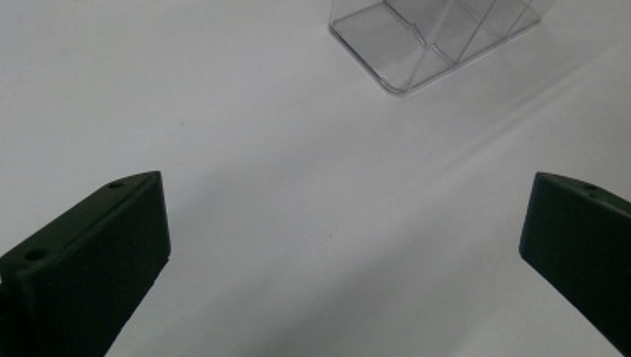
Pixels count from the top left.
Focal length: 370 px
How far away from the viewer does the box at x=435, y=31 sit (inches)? 6.1 inches.
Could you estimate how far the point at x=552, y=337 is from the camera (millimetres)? 132 millimetres.
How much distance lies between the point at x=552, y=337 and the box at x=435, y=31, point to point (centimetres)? 13.0 centimetres.
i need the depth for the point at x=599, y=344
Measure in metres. 0.134 metres.
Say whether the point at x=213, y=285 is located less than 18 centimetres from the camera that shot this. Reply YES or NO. YES.
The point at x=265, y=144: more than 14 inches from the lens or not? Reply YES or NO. NO.
